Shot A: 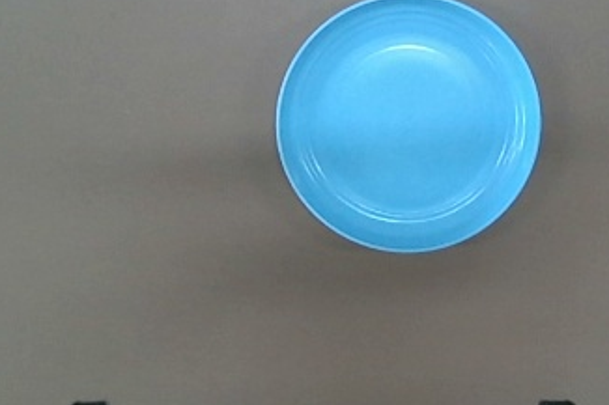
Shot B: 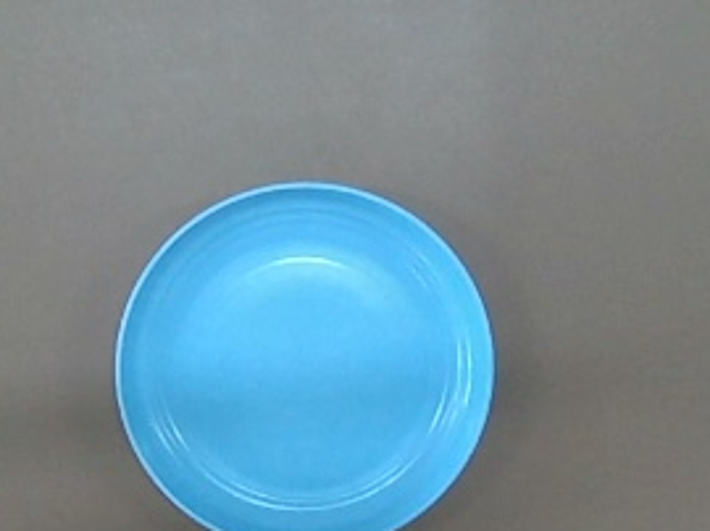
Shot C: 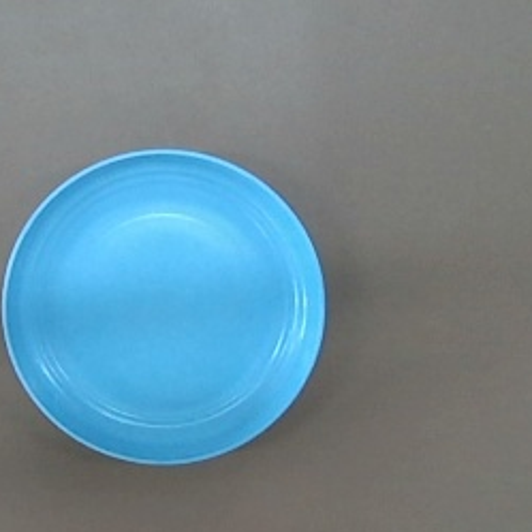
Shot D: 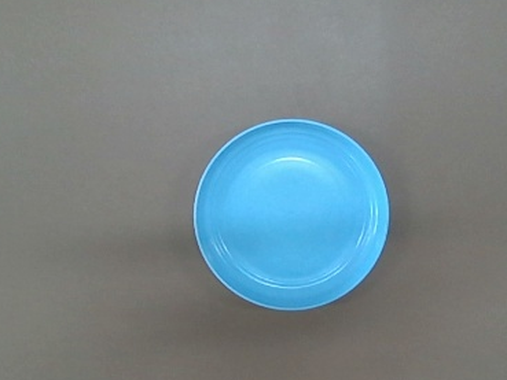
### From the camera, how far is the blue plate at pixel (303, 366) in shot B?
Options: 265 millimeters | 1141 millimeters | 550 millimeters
550 millimeters

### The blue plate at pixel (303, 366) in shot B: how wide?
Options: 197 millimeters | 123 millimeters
197 millimeters

